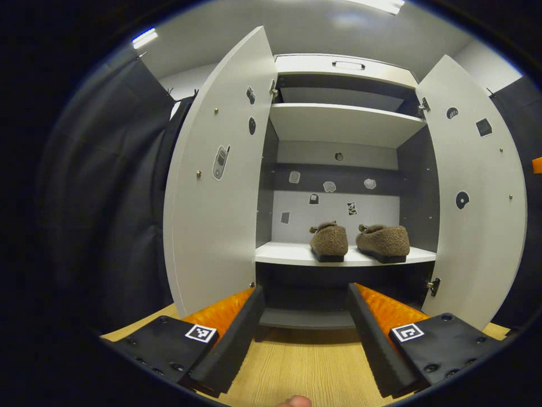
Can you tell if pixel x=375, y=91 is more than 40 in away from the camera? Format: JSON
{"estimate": false}
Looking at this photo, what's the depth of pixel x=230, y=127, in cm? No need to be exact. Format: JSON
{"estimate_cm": 25}
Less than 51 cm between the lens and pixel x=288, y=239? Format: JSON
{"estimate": false}
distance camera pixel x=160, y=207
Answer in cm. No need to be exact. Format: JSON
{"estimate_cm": 86}
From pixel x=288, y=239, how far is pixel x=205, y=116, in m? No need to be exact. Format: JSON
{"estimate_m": 0.59}
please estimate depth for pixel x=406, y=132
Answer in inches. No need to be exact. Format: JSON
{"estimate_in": 17}
